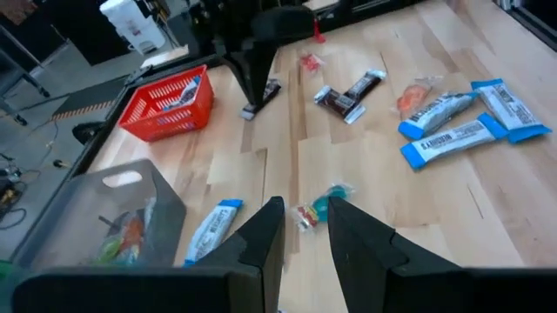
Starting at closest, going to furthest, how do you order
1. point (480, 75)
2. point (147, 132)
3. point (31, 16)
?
point (480, 75), point (147, 132), point (31, 16)

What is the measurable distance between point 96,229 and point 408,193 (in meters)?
0.397

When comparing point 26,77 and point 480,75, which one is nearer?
point 480,75

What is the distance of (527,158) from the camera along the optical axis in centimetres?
26.0

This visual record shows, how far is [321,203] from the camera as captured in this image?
0.301 meters

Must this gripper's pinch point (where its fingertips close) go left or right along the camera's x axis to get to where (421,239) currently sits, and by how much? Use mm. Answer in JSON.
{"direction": "right", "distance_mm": 114}

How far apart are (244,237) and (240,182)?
0.980ft

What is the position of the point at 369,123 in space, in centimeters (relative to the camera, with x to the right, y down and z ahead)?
(11.1, -4.4, 35.5)

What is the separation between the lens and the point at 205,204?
1.184 feet

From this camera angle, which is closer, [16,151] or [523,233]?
[523,233]

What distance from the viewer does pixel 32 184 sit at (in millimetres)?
2346

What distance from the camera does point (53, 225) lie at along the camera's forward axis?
0.332 m

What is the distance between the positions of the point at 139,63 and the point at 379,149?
11.976ft

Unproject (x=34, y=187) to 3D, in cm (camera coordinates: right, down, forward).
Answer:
(-203.7, 23.4, 230.2)

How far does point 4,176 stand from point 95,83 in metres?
1.408

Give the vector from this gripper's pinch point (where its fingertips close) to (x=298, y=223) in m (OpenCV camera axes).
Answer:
(0.008, 0.049, 0.190)

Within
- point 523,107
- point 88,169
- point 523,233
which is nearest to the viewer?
point 523,233

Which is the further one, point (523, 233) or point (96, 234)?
point (96, 234)

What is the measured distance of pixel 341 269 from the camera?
3.46 inches

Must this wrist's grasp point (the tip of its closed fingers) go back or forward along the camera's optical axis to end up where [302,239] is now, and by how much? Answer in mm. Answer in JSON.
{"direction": "forward", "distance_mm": 176}

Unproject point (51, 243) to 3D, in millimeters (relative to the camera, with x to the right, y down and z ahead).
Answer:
(-271, 100, 330)

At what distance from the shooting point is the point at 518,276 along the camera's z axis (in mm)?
35

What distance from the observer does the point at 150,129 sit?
474 millimetres

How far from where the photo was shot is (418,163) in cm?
28.9

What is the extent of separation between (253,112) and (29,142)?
3589mm

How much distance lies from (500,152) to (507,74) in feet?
0.404

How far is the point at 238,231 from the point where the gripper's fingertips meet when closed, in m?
0.040
